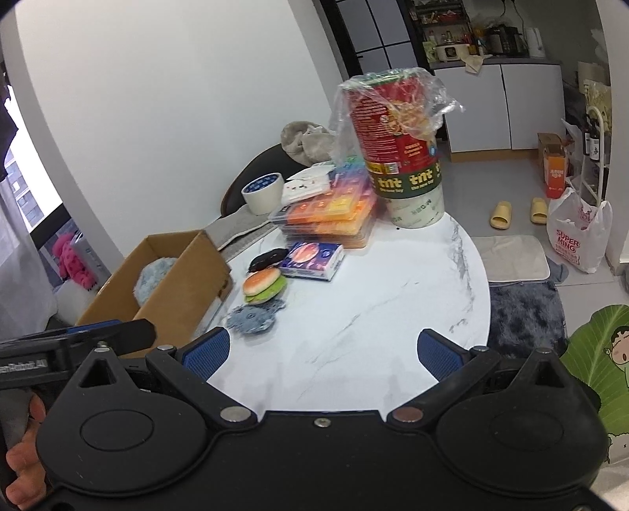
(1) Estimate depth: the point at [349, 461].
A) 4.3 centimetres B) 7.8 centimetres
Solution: A)
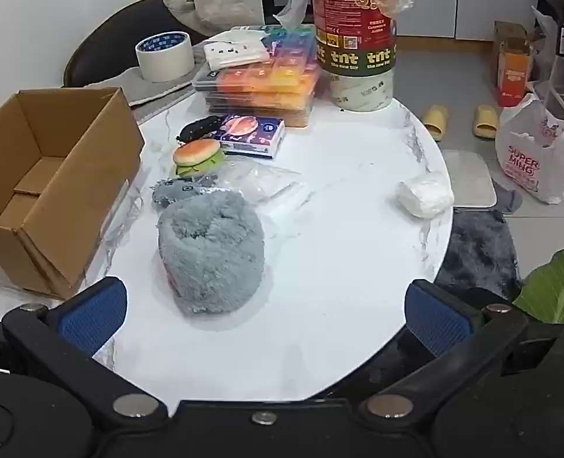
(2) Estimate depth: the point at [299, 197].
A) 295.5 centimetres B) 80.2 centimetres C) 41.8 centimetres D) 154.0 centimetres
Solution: C)
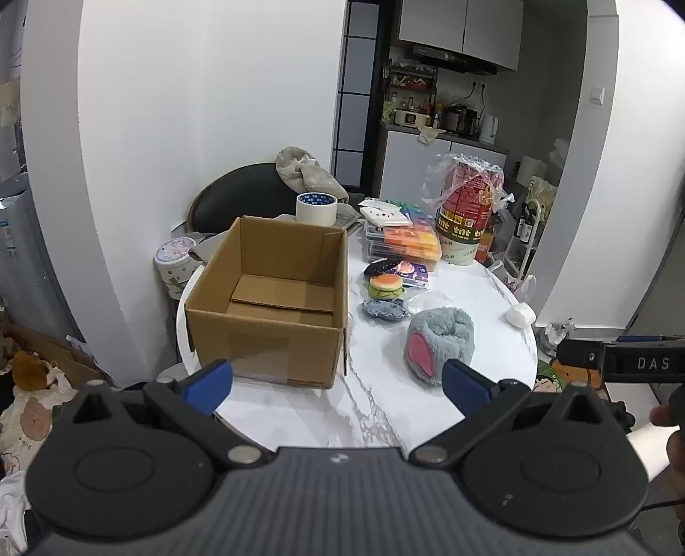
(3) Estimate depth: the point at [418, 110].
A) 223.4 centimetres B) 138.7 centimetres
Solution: A)
